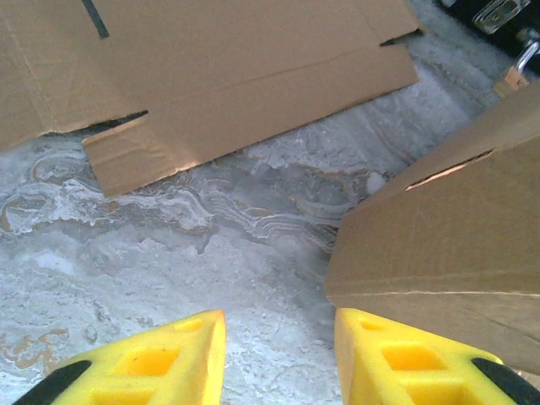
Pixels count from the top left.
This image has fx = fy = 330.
How far apart sideways are the gripper tips and the box at (437, 253), and in what direction? right: 2.3 inches
How far ahead of your fingertips is the box at (437, 253), counting only the way the gripper faces? around 1.4 inches
